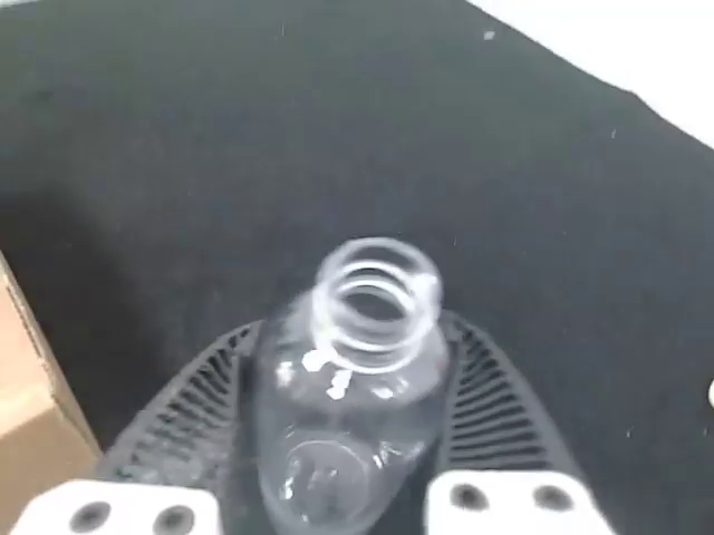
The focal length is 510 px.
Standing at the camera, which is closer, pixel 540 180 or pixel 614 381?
pixel 614 381

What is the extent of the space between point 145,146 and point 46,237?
2.43 inches

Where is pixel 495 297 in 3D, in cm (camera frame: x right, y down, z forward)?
(6.0, 1.5, 20.8)

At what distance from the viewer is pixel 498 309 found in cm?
20.5

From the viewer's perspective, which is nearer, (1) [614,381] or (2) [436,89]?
(1) [614,381]

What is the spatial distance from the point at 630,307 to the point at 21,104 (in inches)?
11.95

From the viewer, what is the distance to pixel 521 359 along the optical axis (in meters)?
0.194

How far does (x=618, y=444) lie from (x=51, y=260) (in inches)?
8.89

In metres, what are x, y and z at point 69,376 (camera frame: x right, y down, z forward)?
(-0.098, 0.041, 0.178)

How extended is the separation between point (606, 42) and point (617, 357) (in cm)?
22.4

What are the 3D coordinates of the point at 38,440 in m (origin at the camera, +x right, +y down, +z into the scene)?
(-0.077, 0.045, 0.126)

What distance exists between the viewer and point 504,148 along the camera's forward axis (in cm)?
26.0

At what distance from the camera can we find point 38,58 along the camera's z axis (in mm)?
279

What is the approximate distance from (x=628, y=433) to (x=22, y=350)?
193mm

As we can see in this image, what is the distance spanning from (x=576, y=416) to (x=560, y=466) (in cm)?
11.1

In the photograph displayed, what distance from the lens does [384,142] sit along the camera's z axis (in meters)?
0.258

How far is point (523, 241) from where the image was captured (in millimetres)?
225

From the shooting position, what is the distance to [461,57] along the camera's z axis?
0.305 metres

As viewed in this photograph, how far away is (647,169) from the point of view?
10.13 inches

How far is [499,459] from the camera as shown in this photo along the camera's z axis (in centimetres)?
8.6

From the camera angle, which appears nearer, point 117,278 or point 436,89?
point 117,278
